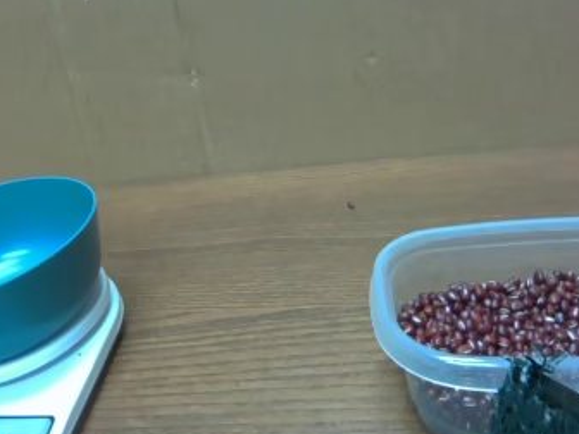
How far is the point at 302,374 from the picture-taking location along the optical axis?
0.355 m

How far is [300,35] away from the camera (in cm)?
56.4

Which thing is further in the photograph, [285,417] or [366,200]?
[366,200]

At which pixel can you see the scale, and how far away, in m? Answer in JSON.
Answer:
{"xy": [69, 381], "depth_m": 0.341}

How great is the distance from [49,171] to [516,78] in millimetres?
531

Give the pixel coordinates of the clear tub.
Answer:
[578,233]

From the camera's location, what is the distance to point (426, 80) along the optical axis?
57.7cm

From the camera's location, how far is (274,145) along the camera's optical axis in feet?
2.045

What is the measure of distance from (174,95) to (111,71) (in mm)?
76

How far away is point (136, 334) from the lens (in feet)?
1.333

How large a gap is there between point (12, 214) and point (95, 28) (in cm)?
24.8

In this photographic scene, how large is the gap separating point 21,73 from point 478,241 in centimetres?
52.2

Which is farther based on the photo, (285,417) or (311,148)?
(311,148)

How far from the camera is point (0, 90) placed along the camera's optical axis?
2.011 feet

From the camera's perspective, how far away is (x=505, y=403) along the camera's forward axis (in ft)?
0.325

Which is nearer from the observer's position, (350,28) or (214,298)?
(214,298)

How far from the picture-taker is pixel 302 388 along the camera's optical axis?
0.347 metres

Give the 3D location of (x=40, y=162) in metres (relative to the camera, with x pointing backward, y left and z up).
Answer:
(-0.655, 0.305, 0.066)

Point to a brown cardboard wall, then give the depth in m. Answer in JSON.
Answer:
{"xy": [373, 0], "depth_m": 0.544}

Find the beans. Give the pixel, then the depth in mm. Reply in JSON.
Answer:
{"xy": [552, 310], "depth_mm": 322}

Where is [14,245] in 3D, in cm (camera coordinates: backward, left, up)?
(-43.3, 22.2, -2.3)
